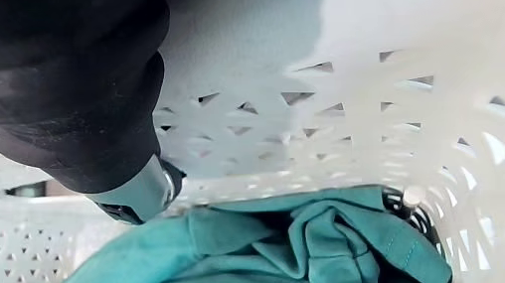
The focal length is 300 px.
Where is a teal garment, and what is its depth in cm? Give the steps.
Pixel: (248, 279)
Endpoints: (79, 267), (449, 267)
Size in pixels = 449 − 79 = 370 px
Real size ≈ 21.3 cm
Distance from the camera = focal length × real size / size in pixels = 300 × 21.3 / 370 = 17.3 cm
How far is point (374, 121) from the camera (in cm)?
10.0
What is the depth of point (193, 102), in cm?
8.6
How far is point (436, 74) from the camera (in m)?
0.080
